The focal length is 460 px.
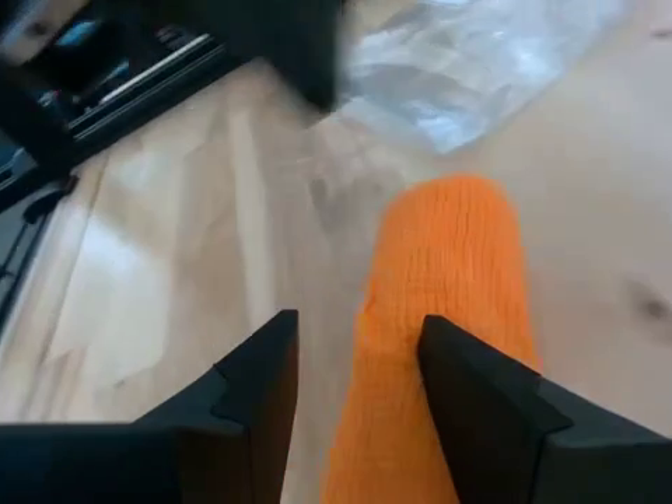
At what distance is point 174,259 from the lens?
233 millimetres

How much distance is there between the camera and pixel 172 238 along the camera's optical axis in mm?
246

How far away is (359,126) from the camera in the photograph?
0.235 metres

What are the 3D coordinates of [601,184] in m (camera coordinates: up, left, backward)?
(0.022, -0.088, -0.152)

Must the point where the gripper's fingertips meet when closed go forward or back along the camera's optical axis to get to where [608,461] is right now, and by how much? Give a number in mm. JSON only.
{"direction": "back", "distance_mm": 61}

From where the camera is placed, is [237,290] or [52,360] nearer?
[237,290]

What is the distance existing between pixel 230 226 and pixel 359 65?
13.0 centimetres

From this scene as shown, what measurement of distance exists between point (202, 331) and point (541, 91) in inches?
6.90

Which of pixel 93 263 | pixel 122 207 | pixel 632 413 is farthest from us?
pixel 122 207

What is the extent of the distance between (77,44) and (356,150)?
12.4 centimetres

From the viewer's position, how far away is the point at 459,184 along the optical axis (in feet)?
0.458

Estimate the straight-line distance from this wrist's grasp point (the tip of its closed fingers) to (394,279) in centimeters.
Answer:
1.9

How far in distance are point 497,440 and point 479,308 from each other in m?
0.045

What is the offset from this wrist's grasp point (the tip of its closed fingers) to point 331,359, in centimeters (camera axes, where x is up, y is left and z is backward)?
(-1.7, 0.9, -4.4)

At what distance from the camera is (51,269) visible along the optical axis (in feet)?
0.944

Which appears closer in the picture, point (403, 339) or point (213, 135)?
point (403, 339)

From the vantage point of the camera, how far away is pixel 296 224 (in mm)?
208

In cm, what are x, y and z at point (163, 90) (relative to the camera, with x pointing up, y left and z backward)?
(14.2, 15.2, -39.1)

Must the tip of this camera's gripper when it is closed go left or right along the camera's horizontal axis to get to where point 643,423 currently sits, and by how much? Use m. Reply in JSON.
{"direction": "right", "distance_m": 0.064}

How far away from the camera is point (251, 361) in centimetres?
7.6

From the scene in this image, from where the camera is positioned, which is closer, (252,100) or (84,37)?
(84,37)

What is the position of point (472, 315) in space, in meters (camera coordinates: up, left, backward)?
(-0.015, -0.033, -0.110)

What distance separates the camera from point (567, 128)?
0.570ft

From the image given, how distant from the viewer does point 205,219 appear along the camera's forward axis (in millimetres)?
244

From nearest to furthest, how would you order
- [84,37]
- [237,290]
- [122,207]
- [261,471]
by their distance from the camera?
1. [261,471]
2. [84,37]
3. [237,290]
4. [122,207]

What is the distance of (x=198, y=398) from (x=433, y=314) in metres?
0.065

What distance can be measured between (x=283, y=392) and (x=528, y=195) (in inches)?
4.79
